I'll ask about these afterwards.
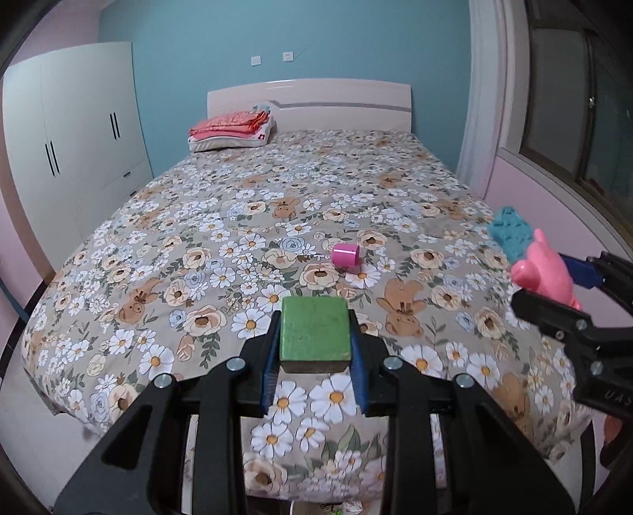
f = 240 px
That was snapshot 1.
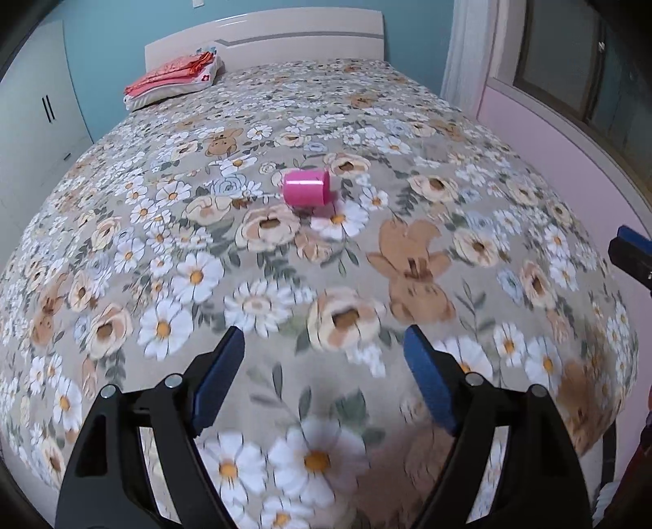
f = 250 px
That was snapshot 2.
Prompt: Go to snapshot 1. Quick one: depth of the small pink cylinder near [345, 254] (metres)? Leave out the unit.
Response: 0.530

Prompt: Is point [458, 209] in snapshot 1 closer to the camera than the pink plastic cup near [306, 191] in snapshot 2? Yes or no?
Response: No.

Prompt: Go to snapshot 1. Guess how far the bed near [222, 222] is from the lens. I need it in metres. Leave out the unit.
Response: 0.740

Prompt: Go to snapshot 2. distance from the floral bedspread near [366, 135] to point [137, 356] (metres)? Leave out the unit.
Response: 0.586

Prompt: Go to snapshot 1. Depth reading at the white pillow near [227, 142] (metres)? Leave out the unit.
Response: 1.528

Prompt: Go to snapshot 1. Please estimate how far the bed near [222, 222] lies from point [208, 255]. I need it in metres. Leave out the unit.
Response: 0.177

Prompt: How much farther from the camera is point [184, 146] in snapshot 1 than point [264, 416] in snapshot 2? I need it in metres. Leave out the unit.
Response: 1.811

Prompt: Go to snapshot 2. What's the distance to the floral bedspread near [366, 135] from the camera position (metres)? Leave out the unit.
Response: 0.507

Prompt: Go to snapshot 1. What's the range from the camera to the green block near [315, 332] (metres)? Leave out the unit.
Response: 0.096

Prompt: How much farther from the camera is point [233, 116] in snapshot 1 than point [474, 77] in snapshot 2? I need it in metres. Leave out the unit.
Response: 0.467

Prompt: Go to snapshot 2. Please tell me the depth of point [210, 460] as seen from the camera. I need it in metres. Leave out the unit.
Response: 0.154

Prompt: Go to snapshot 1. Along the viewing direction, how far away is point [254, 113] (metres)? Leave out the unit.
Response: 1.571

